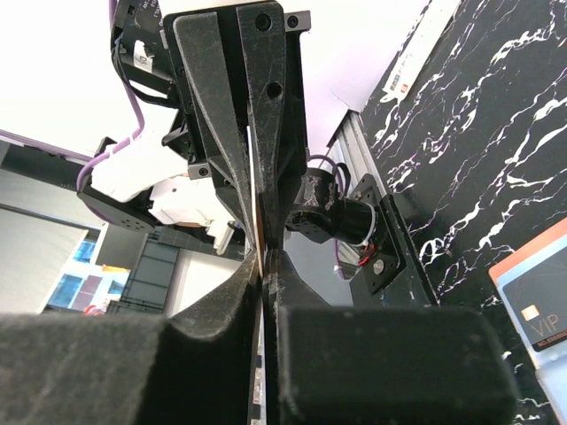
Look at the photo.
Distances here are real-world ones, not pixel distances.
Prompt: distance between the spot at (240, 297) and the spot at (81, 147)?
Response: 78.2 centimeters

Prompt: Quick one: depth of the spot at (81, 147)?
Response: It's 72.9 centimeters away.

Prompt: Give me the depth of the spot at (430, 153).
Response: Estimated at 43.4 centimeters.

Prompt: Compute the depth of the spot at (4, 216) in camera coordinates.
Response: The camera is 281.1 centimeters from the spot at (4, 216).

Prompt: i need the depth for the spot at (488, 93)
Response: The depth is 36.9 centimeters.

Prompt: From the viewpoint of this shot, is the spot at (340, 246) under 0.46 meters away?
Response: No.

